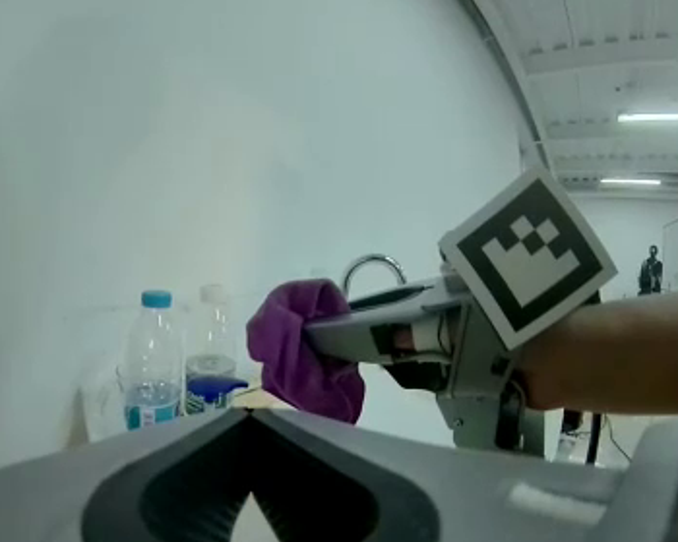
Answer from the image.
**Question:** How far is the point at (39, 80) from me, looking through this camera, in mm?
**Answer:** approx. 217mm

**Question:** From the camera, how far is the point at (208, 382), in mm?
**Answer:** approx. 207mm

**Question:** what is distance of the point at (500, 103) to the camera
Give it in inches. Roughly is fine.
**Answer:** approx. 88in

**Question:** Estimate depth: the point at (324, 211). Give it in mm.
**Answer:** approx. 675mm

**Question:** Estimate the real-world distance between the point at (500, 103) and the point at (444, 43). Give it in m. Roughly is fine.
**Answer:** approx. 1.27m

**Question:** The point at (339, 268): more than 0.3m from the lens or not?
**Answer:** yep

